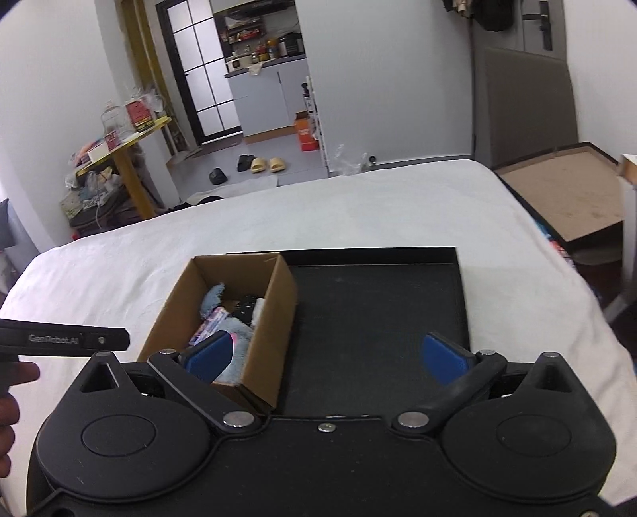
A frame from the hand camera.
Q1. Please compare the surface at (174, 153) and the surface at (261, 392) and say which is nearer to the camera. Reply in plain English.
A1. It looks like the surface at (261, 392) is nearer.

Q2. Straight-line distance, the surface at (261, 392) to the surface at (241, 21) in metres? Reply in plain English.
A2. 3.25 m or so.

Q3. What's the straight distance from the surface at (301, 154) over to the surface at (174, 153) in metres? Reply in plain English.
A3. approx 1.71 m

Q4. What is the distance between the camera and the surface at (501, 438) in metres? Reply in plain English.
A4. 0.05 m or so.

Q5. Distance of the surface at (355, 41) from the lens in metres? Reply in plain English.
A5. The depth is 1.22 m.

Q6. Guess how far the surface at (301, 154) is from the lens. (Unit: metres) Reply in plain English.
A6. About 2.16 m from the camera.

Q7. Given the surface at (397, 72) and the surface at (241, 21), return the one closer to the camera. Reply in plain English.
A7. Pretty sure it's the surface at (397, 72).

